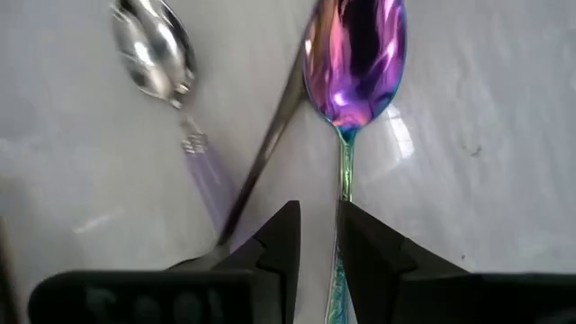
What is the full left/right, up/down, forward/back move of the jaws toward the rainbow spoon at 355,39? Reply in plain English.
Roughly 1.6 cm to the right, 6.2 cm up and 3.7 cm forward.
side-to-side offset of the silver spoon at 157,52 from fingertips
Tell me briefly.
About 6.9 cm to the left.
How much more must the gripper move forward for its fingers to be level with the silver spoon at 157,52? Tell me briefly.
Around 4.0 cm forward.
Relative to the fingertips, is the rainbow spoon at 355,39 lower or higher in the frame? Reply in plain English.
The rainbow spoon at 355,39 is higher in the frame.
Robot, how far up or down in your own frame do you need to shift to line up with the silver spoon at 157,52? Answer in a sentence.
Go 5.7 cm up.
